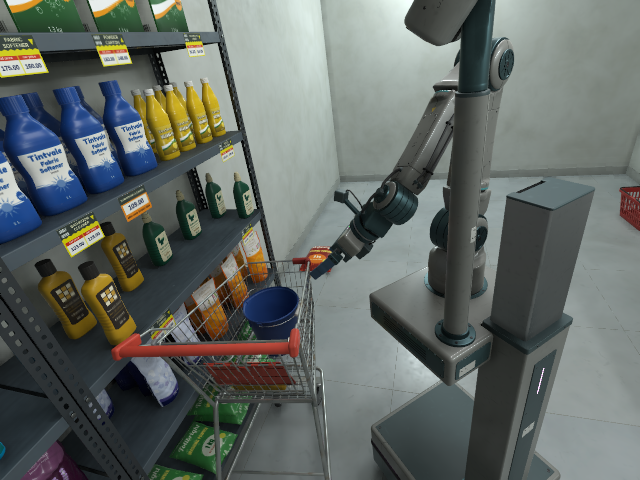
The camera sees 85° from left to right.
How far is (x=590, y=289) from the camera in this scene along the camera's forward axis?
2.24 meters

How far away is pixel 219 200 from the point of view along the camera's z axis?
1662 mm

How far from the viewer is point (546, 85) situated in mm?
3489

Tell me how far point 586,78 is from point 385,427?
383.5 centimetres

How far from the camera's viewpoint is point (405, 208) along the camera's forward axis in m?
0.67

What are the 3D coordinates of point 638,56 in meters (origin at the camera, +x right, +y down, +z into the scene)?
(2.916, -1.680, 3.194)

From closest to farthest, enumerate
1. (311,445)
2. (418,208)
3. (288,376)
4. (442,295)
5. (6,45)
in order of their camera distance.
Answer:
(6,45), (442,295), (288,376), (311,445), (418,208)

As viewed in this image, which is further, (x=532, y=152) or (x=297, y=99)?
(x=532, y=152)

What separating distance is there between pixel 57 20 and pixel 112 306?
711 mm

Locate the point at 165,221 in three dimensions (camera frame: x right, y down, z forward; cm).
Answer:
(-70.3, -8.4, 158.7)

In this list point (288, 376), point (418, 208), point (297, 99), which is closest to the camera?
point (288, 376)

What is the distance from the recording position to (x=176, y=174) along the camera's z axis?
3.712 ft

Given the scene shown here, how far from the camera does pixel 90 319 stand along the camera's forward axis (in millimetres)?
1050

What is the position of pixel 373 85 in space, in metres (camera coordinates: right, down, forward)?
(0.601, -1.736, 3.920)

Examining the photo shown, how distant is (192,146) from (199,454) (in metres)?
1.23

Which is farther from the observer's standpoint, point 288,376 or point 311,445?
point 311,445

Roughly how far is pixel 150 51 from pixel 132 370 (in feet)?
4.14

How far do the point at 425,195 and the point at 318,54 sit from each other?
1.88 m

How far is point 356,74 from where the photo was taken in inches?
153.98

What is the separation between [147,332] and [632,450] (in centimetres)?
188.9

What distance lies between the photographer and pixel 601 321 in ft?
6.57

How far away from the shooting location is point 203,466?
139.7cm

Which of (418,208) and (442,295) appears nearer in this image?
(442,295)
